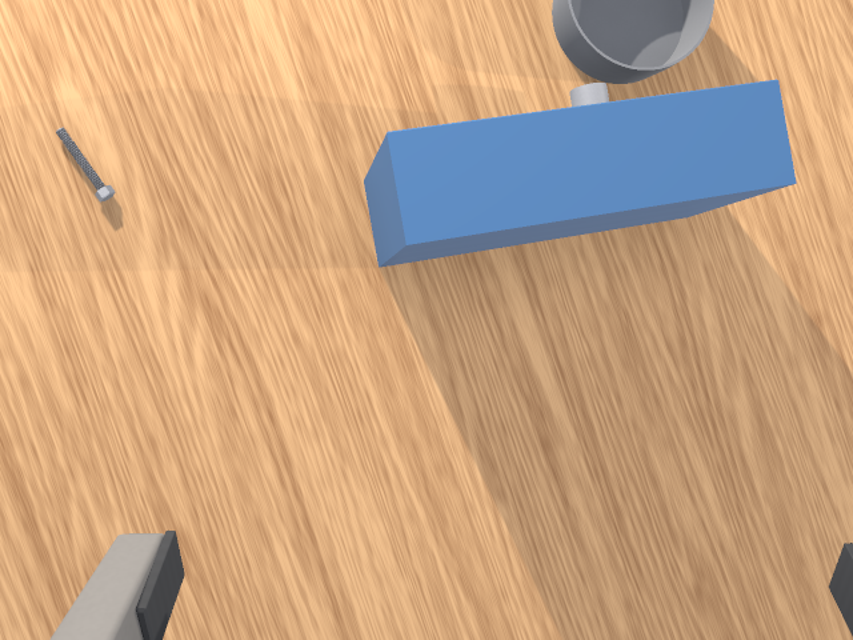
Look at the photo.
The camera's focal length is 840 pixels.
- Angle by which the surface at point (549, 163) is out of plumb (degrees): 90 deg
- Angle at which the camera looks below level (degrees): 80 deg
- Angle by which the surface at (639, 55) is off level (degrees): 0 deg
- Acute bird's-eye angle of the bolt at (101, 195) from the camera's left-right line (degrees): 55 deg
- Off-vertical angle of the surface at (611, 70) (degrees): 4 deg
